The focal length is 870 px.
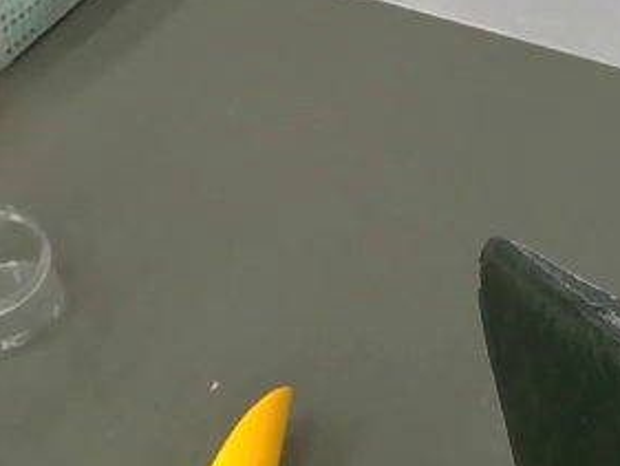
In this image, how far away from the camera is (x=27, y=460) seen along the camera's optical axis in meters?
0.53

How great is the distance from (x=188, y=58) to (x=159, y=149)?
4.34 inches

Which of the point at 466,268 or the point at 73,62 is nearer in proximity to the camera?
the point at 466,268

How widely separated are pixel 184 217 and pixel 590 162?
303 millimetres

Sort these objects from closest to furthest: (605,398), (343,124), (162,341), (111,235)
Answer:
(605,398), (162,341), (111,235), (343,124)

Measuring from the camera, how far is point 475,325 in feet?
1.88

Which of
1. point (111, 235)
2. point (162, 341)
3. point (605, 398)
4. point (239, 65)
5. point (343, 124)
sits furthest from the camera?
point (239, 65)

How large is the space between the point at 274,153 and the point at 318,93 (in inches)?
2.93

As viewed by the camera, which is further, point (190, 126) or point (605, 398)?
point (190, 126)

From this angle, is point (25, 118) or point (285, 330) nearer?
point (285, 330)

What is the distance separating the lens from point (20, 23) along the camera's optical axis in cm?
73.5

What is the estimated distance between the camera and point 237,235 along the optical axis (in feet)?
2.06

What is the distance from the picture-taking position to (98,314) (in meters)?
0.59

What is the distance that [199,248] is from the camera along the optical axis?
24.47 inches

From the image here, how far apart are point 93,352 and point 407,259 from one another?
0.723ft

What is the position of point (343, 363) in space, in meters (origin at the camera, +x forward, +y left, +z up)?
(0.561, -0.020, -0.081)

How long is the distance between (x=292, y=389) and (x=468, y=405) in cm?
10.7

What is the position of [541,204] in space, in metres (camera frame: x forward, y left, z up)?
(0.631, -0.164, 0.022)

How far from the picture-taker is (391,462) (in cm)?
52.0

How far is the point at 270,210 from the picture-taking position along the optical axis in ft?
2.10

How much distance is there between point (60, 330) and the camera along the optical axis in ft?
1.92

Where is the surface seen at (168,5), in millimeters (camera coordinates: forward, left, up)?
(801, 135, 217)

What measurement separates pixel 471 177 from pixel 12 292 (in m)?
0.34
